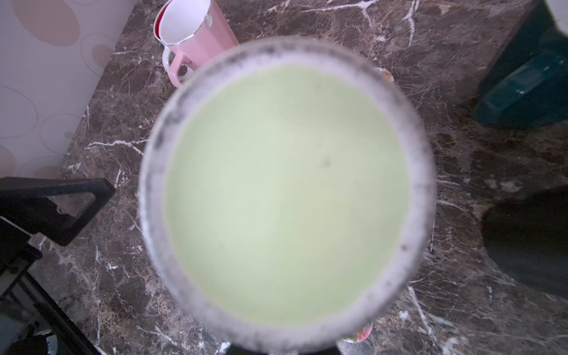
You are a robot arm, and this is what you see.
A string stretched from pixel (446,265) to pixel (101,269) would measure 20.5 inches.
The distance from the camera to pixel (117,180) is 15.5 inches.
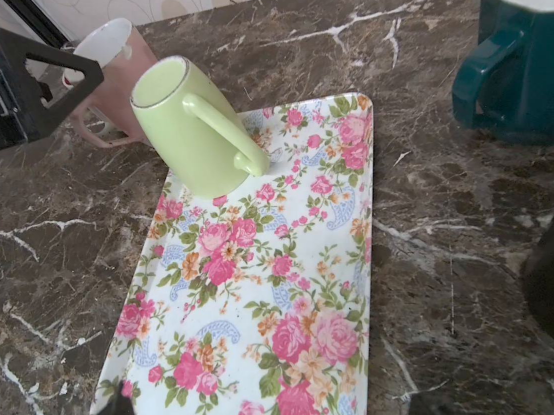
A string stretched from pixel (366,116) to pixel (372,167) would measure 2.0 inches.
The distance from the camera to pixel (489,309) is 8.3 inches.
